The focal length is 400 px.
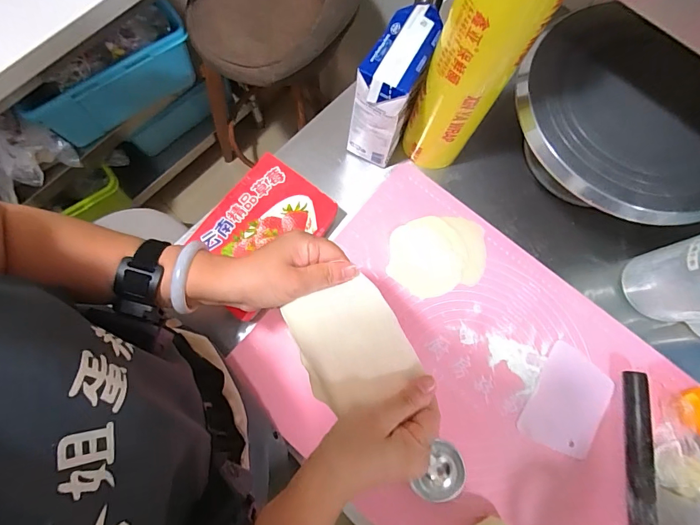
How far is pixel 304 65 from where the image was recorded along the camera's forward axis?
0.740 m

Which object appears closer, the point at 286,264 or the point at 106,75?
the point at 286,264

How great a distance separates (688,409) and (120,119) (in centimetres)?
118.1

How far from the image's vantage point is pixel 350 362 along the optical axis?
1.116 feet

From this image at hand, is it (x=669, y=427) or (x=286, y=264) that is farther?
(x=669, y=427)

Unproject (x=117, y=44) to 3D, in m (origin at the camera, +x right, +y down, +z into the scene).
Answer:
(-0.510, -0.477, 0.835)

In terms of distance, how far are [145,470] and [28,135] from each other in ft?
2.855

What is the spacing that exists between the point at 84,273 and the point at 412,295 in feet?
1.263

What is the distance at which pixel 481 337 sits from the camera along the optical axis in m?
0.552

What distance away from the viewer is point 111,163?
40.95 inches

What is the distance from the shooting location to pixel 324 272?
1.126ft

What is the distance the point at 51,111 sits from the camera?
2.595 ft

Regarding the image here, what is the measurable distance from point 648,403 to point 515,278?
0.214 m

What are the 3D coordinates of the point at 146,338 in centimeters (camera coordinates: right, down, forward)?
(-17.4, 6.5, 33.7)

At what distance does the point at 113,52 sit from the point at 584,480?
44.64 inches

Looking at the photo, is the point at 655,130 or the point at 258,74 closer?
the point at 655,130

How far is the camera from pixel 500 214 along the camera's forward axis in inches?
23.62

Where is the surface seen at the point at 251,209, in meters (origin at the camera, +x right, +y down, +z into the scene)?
(-0.132, -0.070, 0.525)

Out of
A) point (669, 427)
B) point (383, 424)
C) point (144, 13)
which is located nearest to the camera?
point (383, 424)

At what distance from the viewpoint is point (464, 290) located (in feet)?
1.850

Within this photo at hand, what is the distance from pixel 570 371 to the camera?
21.75 inches

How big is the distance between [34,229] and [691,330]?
77.5cm

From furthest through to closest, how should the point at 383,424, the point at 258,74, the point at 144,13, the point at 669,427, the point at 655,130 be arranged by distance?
the point at 144,13
the point at 258,74
the point at 669,427
the point at 655,130
the point at 383,424
